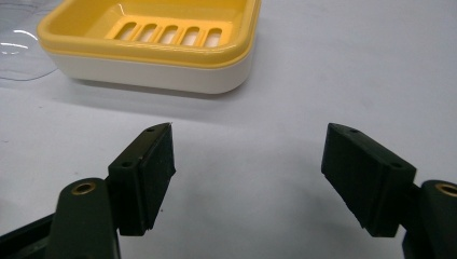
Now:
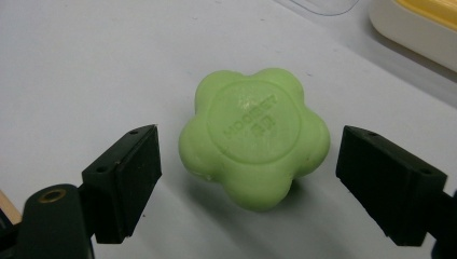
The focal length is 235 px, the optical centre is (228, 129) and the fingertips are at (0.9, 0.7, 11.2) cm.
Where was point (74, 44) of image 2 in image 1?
out of view
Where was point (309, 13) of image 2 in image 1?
[16, 82]
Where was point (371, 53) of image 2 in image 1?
[78, 97]
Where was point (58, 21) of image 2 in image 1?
out of view
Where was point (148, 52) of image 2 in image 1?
out of view
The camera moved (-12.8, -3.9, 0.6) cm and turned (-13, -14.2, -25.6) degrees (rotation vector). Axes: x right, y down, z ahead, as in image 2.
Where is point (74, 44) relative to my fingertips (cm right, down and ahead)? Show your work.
Match in image 1: out of view, so can't triangulate
Depth by eye ≈ 16.1 cm
Right of the camera = (x − centre x) × depth / focal length = (74 − 228) × 16.1 / 235 = -10.6 cm
Down from the camera = (y − centre y) × depth / focal length = (44 − 129) × 16.1 / 235 = -5.8 cm
From the fingertips = (right, down, depth) − fingertips = (-10.6, -5.8, 16.1) − (0.9, 0.7, 11.2) = (-11.5, -6.5, 4.9) cm
Is that point where the fingertips would close? no
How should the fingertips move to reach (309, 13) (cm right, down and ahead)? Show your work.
Match in image 1: (16, 82)
Lens distortion: small
Without the rotation = (16, 82) rotated by (13, 14.2, 25.6) degrees = (134, -36)
Shift in x = 134 − 309 = -175 px
Pixels from centre = 134 − 228 = -94 px
Depth = (focal length × move right − pixels from centre × move ahead) / shift = (235 × (-12.8) − (-94) × 0.6) / (-175) = (-3008 − (-56.4)) / (-175) = -2951.6 / (-175) = 16.9 cm
Right of the camera = (x − centre x) × depth / focal length = (309 − 228) × 16.9 / 235 = 5.8 cm
Down from the camera = (y − centre y) × depth / focal length = (13 − 129) × 16.9 / 235 = -8.3 cm
From the fingertips = (right, down, depth) − fingertips = (5.8, -8.3, 16.9) − (0.9, 0.7, 11.2) = (4.9, -9.0, 5.7) cm
Is that point where the fingertips would close? no
